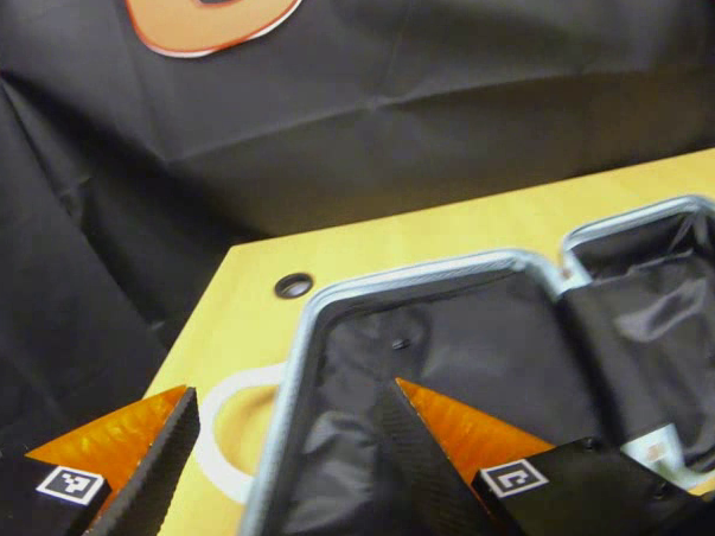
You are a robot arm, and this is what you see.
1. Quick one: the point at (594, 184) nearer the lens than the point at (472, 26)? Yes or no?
No
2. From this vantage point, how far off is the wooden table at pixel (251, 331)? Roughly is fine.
The depth is 392 mm.
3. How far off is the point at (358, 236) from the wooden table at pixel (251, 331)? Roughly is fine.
214 mm or so.
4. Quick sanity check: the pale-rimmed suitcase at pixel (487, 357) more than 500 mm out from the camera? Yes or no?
No
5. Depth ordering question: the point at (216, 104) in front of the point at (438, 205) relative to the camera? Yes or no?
Yes
